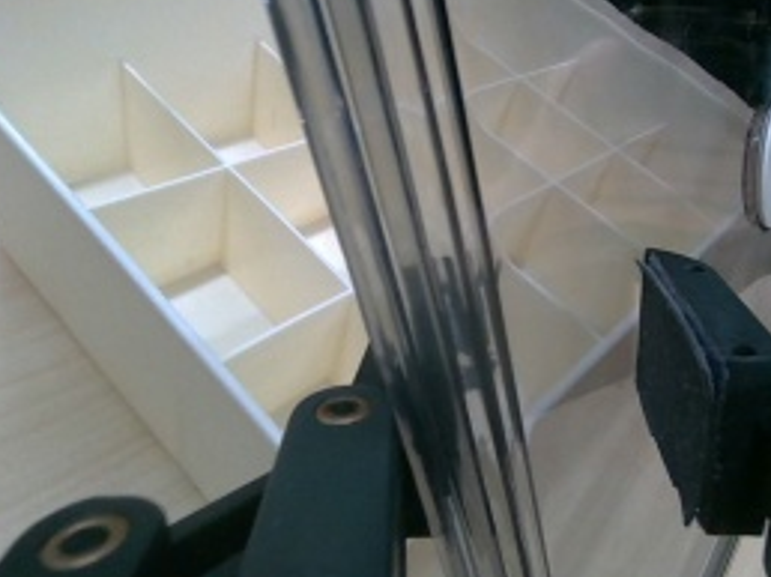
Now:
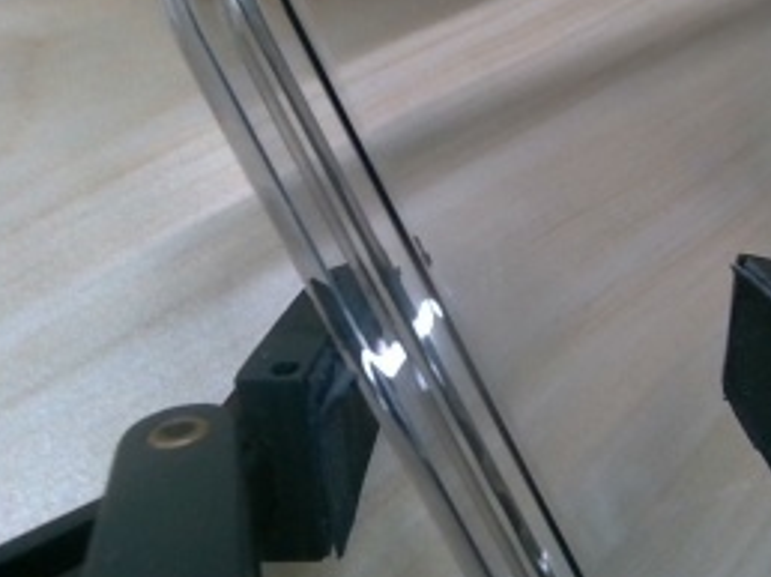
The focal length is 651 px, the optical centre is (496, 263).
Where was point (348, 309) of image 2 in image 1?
on the gripper
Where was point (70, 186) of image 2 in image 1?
out of view
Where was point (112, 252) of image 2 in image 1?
out of view
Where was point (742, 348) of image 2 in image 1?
on the gripper
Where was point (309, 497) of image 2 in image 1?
on the gripper
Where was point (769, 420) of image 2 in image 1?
on the gripper
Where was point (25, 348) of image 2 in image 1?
out of view
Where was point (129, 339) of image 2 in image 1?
out of view
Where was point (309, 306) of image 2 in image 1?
on the gripper
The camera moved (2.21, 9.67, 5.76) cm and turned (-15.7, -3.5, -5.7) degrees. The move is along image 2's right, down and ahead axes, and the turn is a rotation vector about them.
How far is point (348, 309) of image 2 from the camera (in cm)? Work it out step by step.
In image 1: it moves with the camera, so can't triangulate
Depth: about 8.6 cm
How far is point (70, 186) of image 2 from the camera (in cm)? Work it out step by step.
In image 1: out of view, so can't triangulate
Depth: about 11.9 cm
